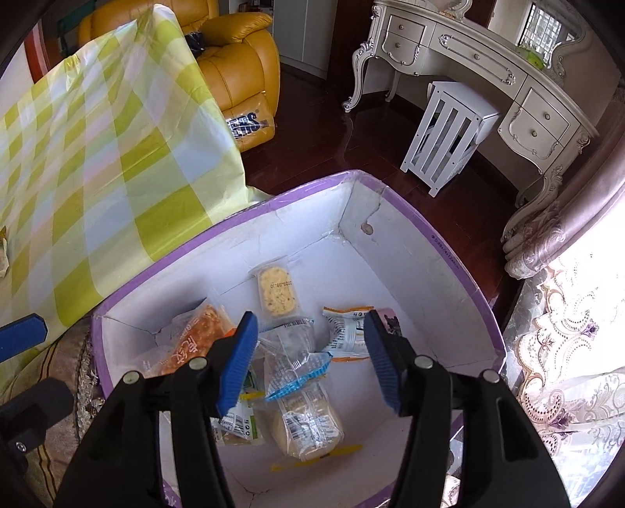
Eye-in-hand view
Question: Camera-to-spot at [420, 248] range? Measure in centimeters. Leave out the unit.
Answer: 22.4

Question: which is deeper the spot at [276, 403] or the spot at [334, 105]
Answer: spot at [334, 105]

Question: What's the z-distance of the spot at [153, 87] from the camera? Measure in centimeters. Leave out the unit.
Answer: 18.0

